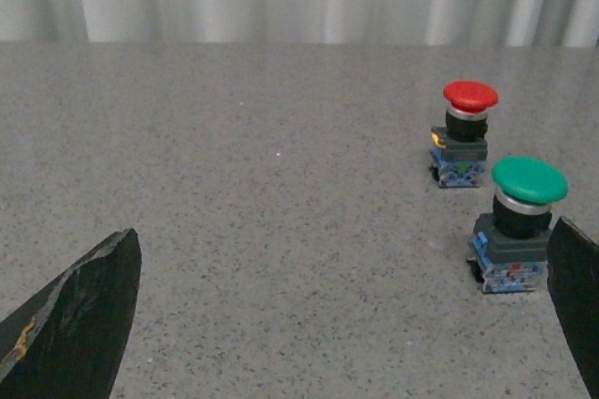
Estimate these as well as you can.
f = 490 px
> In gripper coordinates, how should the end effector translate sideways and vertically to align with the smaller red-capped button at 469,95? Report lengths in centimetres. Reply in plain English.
You'd move 12cm to the right and 8cm down.
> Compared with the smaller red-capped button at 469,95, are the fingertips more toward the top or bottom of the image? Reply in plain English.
The fingertips are nearer the bottom of the image than the smaller red-capped button at 469,95.
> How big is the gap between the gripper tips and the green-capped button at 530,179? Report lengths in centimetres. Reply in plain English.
About 20cm from the green-capped button at 530,179.
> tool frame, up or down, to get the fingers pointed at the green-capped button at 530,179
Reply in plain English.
Move the gripper down.
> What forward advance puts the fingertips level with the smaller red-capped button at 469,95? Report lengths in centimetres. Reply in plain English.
24cm or so.
